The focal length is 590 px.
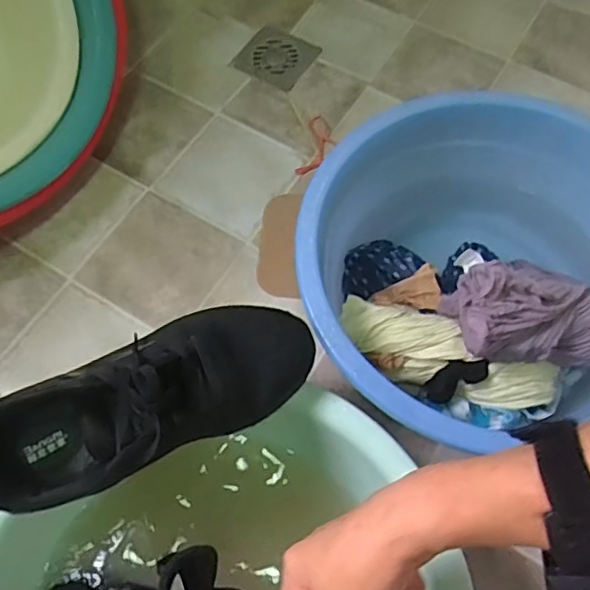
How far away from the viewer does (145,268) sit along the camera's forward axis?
0.703 m

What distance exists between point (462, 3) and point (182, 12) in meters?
0.432

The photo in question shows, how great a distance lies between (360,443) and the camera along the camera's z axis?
1.605ft

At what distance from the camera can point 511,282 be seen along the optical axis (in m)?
0.463

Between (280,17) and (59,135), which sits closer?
(59,135)

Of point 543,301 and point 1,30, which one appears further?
point 1,30

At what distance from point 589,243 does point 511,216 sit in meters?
0.086

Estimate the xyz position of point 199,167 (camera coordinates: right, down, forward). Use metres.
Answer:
(-0.124, -0.167, 0.766)

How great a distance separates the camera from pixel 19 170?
682 mm

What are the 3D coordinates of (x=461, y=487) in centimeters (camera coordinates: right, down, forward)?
(8.2, 9.4, 28.7)

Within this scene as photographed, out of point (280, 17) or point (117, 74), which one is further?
point (280, 17)

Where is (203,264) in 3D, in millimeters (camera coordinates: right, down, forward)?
(-110, -37, 708)

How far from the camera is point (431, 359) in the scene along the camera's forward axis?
0.546m

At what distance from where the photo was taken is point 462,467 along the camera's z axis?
29.9 centimetres

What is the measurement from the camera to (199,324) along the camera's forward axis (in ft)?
1.536

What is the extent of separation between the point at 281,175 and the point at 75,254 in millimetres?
274

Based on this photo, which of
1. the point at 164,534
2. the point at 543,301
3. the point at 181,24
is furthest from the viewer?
the point at 181,24

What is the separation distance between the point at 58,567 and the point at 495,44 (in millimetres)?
865

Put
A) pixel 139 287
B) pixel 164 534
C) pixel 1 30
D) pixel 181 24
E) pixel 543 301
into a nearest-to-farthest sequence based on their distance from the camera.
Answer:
pixel 543 301 → pixel 164 534 → pixel 139 287 → pixel 1 30 → pixel 181 24

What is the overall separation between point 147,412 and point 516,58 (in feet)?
2.466

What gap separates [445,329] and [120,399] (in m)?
0.304

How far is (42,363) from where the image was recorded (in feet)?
2.141

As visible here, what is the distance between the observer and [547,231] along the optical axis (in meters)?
0.648
